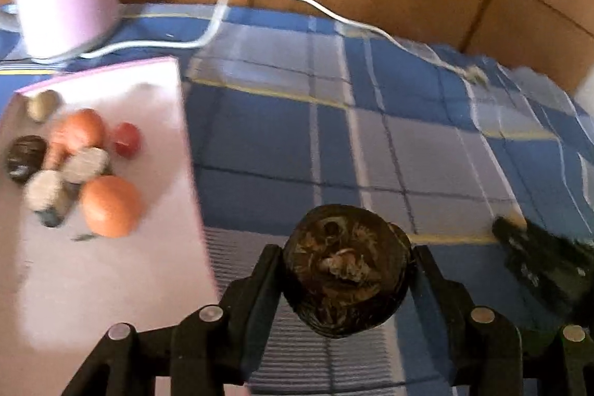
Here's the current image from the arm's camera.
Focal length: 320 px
Which side of the frame, left or right, would you cut away to lose the dark fruit seen at (345, 274) while keeping the red fruit seen at (127, 138)?
right
If a hook dragged the cloth seen at (400, 128) horizontally until it lined up with the picture's centre, would it move right or left?
left
Would it be accurate to say the red fruit seen at (127, 138) is farther from the camera than the dark fruit seen at (345, 274)?
yes
Which of the dark fruit seen at (345, 274) or the red fruit seen at (127, 138) would a right-to-left scan of the image pass over second?
the red fruit
